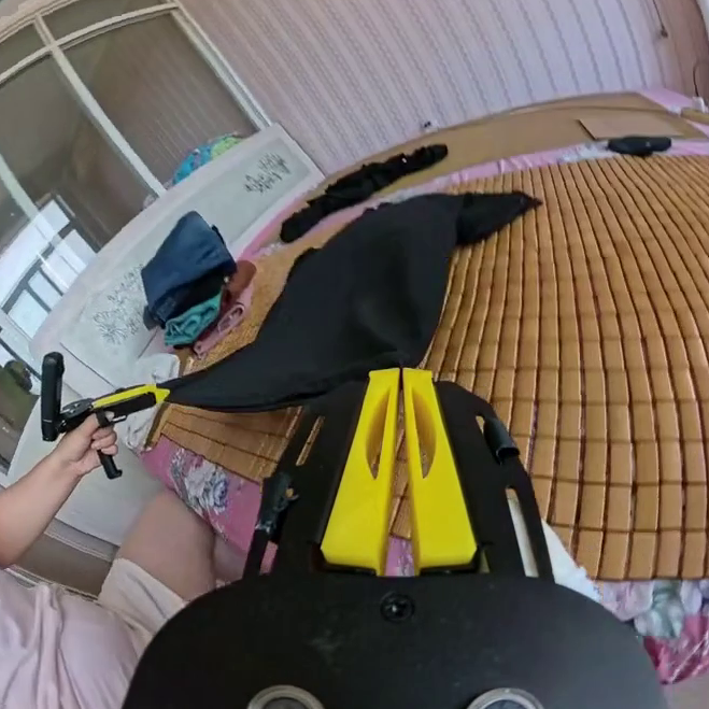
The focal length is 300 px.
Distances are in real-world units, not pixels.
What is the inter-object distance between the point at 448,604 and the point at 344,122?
2.011m

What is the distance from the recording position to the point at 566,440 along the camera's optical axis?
21.9 cm

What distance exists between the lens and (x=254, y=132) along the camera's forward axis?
1.619m

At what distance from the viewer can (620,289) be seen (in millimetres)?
269

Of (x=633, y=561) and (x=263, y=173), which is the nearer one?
(x=633, y=561)

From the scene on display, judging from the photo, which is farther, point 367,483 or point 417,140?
point 417,140

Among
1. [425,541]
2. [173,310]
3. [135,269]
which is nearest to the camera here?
[425,541]

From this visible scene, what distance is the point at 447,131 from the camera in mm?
1219

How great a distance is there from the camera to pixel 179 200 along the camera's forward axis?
1.210 m

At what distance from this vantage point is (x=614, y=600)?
12.0 cm

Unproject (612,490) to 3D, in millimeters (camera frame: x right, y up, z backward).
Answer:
(205, -108, -170)

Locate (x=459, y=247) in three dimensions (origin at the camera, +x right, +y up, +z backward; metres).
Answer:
(0.181, 0.190, -0.495)

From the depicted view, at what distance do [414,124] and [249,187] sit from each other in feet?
3.109

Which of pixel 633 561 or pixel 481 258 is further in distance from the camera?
pixel 481 258

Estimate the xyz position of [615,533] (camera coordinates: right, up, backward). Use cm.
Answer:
(19.7, -13.6, -15.0)

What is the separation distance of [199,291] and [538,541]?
893mm

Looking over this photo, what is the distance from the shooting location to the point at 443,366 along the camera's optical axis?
1.157 feet

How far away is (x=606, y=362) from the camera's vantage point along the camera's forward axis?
0.235 meters

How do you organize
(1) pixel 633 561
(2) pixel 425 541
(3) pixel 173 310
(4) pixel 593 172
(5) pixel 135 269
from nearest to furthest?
(2) pixel 425 541 < (1) pixel 633 561 < (4) pixel 593 172 < (3) pixel 173 310 < (5) pixel 135 269

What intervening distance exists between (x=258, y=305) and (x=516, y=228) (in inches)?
27.06

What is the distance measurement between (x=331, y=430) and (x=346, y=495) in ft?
0.074

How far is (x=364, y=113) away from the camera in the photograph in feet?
4.650

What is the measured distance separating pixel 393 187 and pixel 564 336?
0.858 meters
